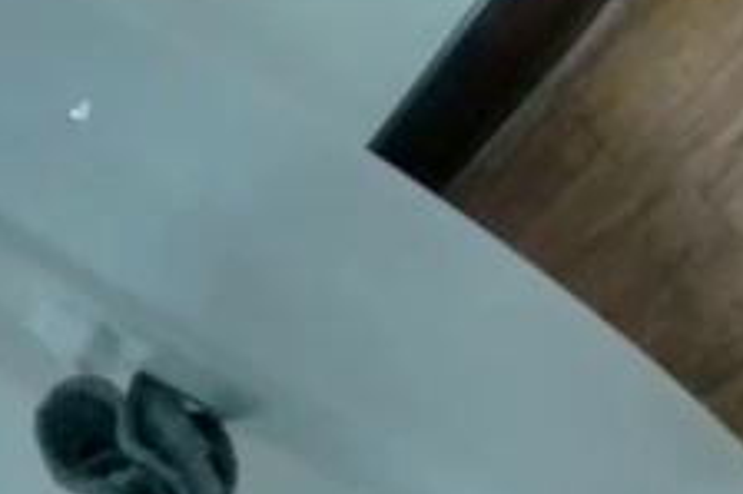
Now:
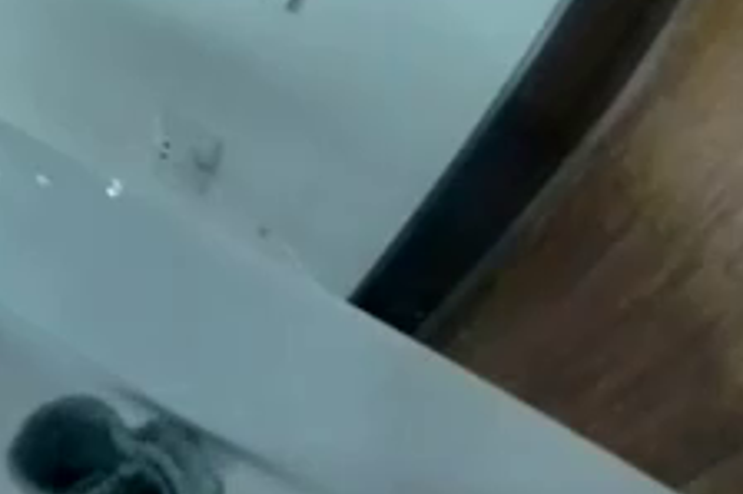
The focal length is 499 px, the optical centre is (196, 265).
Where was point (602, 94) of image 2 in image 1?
[565, 31]
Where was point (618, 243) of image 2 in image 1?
[577, 175]
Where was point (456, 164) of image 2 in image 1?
[410, 95]
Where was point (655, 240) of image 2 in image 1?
[621, 170]
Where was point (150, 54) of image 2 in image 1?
out of view
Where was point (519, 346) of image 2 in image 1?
hidden
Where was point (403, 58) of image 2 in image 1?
out of view
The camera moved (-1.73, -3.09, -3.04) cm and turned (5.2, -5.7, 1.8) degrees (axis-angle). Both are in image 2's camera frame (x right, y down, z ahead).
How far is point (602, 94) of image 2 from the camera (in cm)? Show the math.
Match in image 1: (565, 31)
Lens distortion: too large to triangulate
Depth: about 39.7 cm
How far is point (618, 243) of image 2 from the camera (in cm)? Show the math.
Match in image 1: (577, 175)
Lens distortion: too large to triangulate
Depth: about 31.6 cm
